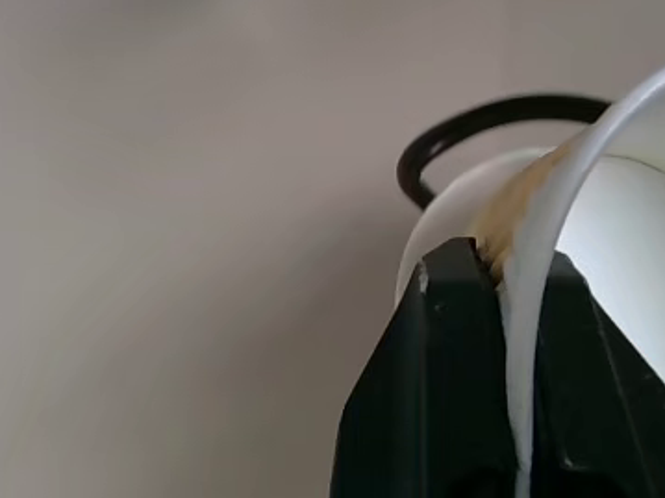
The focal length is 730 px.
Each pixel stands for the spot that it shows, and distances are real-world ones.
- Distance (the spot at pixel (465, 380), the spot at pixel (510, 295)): 0.010 m
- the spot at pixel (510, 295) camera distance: 0.068 m
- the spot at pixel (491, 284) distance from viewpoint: 0.072 m
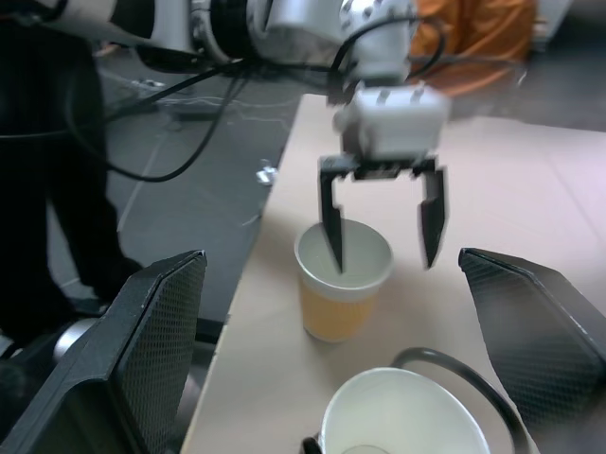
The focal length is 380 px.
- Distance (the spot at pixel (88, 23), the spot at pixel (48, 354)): 0.287 m
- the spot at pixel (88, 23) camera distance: 0.259 m
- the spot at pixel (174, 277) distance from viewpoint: 0.079 m
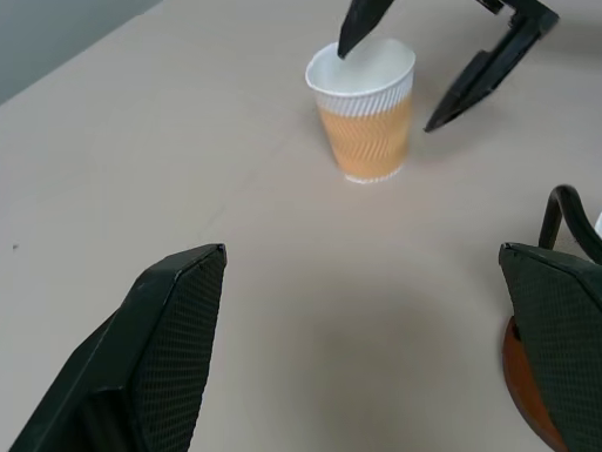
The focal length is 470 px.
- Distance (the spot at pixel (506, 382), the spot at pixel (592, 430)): 0.181 m
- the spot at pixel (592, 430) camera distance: 0.070 m
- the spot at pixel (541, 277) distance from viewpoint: 0.086 m
